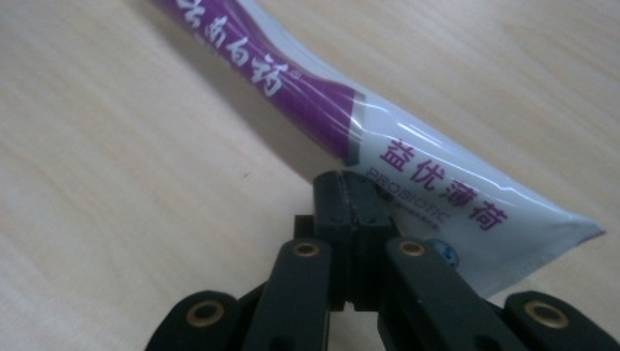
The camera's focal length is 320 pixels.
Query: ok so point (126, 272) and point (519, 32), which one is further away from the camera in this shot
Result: point (519, 32)
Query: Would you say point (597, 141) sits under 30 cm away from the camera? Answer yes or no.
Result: Yes
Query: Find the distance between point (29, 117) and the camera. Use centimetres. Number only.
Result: 14.8
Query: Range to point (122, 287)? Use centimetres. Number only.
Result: 13.0
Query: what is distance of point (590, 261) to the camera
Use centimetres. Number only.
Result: 13.9
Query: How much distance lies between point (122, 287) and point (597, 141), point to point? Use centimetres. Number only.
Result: 22.8
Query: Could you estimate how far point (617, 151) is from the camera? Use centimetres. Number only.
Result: 15.2
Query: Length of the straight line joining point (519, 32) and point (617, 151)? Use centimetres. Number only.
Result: 7.6
